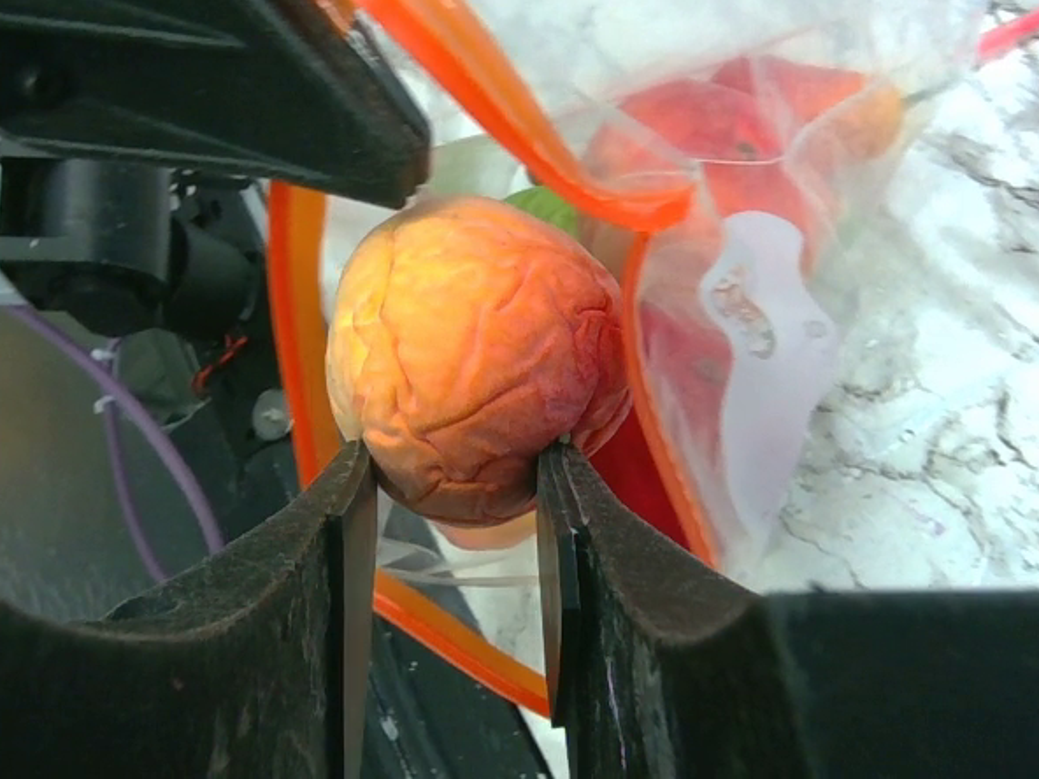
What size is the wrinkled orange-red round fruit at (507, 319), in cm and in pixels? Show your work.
Real size ≈ 5.2 cm
Edge pixels: (367, 444), (585, 251)
Size in the image = √((585 - 367)² + (444 - 251)²) = 291 px
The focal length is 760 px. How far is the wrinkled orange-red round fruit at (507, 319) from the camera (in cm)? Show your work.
Depth = focal length · real size / size in the image = 760 · 5.2 / 291 = 13.6 cm
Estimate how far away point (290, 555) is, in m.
0.088
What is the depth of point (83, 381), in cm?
50.5
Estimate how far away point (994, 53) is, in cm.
32.0
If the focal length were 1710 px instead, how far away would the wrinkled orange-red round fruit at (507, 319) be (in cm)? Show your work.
Depth = focal length · real size / size in the image = 1710 · 5.2 / 291 = 30.6 cm
